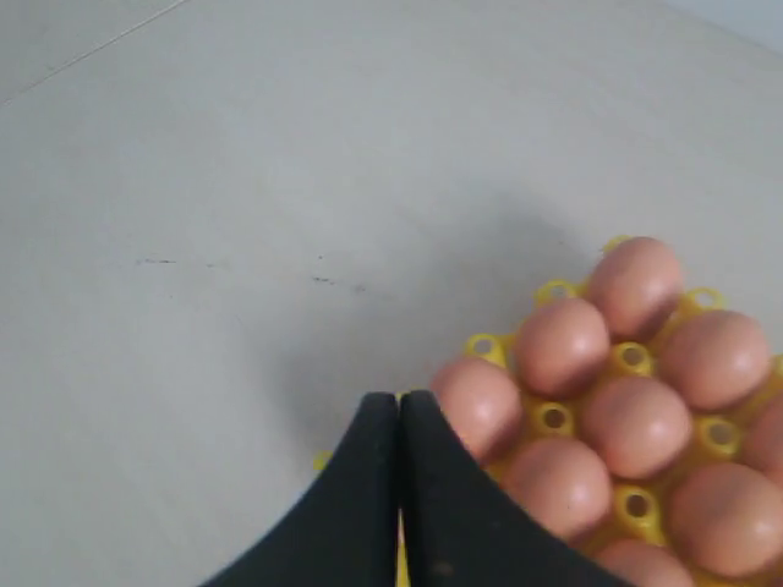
In the left-right direction, the smooth orange-brown egg seen at (638, 424) is displaced from the claw by 4 in right.
In the gripper's forward direction, the gap from the tips to the smooth orange-brown egg seen at (638, 424) measures 4 in.
Measured at the fingertips, my distance to the brown egg seen at (716, 360) is 8 in.
